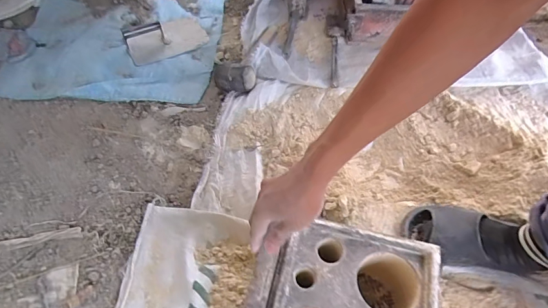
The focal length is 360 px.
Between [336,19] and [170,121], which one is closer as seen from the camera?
[170,121]

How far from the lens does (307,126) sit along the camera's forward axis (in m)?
0.860

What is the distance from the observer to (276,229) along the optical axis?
0.421 metres

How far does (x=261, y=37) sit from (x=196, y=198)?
539 mm

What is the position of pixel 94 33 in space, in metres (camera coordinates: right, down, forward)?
(-0.506, -0.340, 1.013)

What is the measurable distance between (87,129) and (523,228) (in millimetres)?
904

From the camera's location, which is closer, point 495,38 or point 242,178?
point 495,38

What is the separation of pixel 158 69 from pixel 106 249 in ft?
1.629

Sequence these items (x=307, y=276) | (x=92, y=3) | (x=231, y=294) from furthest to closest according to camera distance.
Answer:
(x=92, y=3), (x=231, y=294), (x=307, y=276)

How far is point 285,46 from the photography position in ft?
3.352

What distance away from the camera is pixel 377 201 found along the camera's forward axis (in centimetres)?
72.5

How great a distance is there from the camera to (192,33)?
3.383 ft

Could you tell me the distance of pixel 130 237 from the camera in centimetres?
69.7

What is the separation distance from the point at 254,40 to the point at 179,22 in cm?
22.6

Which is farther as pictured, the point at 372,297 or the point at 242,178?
the point at 242,178

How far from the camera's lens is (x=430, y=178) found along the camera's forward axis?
76.2 cm

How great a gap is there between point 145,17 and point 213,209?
0.669 meters

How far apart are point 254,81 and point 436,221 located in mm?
529

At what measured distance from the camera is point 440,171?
0.774 meters

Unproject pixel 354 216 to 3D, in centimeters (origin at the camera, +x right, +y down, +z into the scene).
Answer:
(15.7, 12.1, 69.9)

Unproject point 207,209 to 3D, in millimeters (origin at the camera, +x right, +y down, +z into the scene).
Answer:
(-133, 111, 723)

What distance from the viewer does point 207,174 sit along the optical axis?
0.779 meters

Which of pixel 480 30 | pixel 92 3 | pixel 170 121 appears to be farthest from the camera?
pixel 92 3
